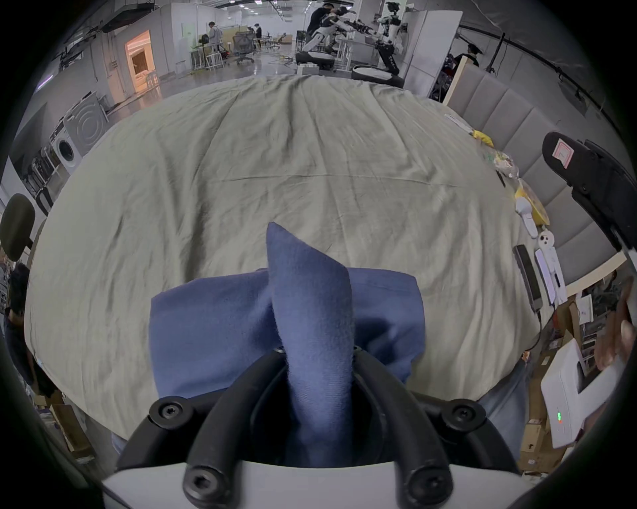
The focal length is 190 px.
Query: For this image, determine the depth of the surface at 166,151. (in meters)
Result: 0.274 m
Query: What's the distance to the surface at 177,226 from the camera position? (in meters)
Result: 0.203 m
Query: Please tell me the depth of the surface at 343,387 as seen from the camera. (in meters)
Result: 0.067 m
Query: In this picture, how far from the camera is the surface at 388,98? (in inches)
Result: 20.6 in
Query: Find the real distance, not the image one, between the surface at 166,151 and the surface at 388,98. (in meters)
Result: 0.736 m
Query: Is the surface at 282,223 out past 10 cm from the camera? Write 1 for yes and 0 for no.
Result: 1
